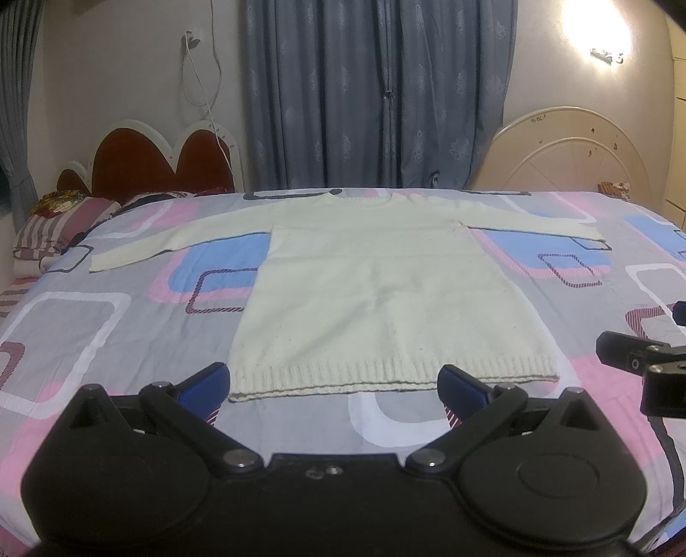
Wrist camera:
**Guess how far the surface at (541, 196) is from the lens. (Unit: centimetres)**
The estimated depth of the surface at (541, 196) from the camera is 75.3 centimetres.

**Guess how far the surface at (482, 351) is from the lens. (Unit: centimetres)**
The estimated depth of the surface at (482, 351) from the camera is 30.3 centimetres.

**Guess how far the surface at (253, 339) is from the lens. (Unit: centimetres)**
The estimated depth of the surface at (253, 339) from the camera is 32.9 centimetres.

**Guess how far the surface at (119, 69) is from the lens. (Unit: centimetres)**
The estimated depth of the surface at (119, 69) from the camera is 115.7 centimetres.

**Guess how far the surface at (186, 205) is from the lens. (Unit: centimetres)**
The estimated depth of the surface at (186, 205) from the camera is 71.8 centimetres.

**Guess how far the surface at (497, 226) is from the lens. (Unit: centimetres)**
The estimated depth of the surface at (497, 226) from the camera is 57.8 centimetres.

